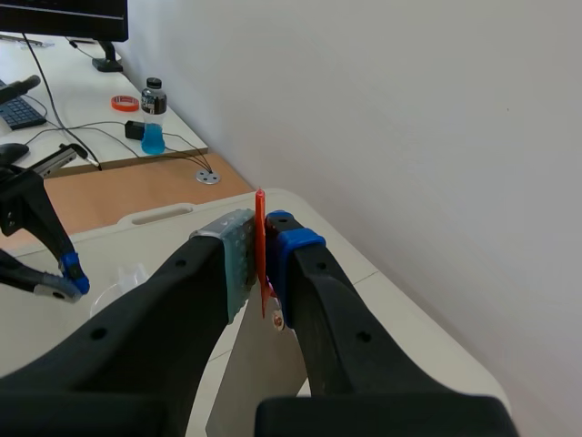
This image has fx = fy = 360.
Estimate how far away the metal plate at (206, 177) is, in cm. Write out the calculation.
True span ~ 7.6 cm
Edge pixels: (195, 175), (220, 179)
Span in pixels = sqrt((220 - 195)**2 + (179 - 175)**2) = 25 px
Depth = focal length * true span / span in pixels = 360 * 7.6 / 25 = 109.4 cm
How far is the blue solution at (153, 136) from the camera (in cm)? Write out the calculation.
True span ~ 9.0 cm
Edge pixels: (153, 124), (153, 154)
Span in pixels = 154 - 124 = 30 px
Depth = focal length * true span / span in pixels = 360 * 9.0 / 30 = 108.0 cm
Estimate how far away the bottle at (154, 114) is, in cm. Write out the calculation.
True span ~ 22.8 cm
Edge pixels: (154, 77), (154, 154)
Span in pixels = 154 - 77 = 77 px
Depth = focal length * true span / span in pixels = 360 * 22.8 / 77 = 106.6 cm
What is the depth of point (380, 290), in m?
0.586
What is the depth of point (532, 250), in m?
0.555
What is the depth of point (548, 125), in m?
0.498
